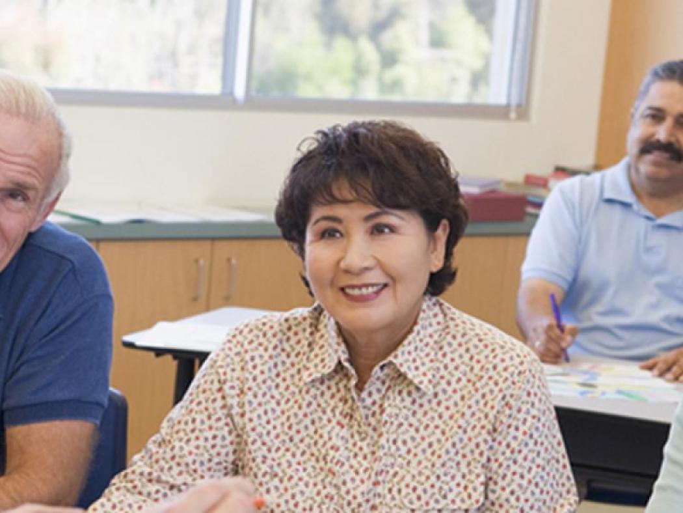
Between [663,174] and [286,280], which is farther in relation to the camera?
[286,280]

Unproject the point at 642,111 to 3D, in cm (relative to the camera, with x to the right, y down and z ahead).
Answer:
(87, -42, 539)

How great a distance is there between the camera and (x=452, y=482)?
293cm

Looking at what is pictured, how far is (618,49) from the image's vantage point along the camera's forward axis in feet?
26.4

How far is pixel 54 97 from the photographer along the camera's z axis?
6235 mm

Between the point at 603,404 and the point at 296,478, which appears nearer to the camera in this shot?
the point at 296,478

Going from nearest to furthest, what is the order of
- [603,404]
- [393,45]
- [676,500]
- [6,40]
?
[676,500] < [603,404] < [6,40] < [393,45]

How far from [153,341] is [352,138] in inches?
56.5

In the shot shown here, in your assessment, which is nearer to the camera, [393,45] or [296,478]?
[296,478]

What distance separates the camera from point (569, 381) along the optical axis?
428 cm

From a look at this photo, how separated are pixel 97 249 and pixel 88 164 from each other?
0.66 m

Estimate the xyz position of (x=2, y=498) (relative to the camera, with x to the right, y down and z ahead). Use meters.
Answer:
(-0.52, 0.37, 2.86)

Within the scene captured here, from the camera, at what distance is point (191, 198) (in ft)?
22.4

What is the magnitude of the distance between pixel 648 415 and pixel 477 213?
3.22 meters

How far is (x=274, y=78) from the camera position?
7.10 m

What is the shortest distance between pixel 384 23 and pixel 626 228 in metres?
2.40

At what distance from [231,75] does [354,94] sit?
2.21 ft

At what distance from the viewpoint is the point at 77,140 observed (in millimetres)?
6355

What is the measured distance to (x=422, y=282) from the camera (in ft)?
10.2

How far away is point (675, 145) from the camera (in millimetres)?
5202

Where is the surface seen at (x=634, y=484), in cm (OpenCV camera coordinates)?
(65, 51, 414)

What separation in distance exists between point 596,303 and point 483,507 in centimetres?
244

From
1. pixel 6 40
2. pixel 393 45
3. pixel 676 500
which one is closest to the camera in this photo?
pixel 676 500
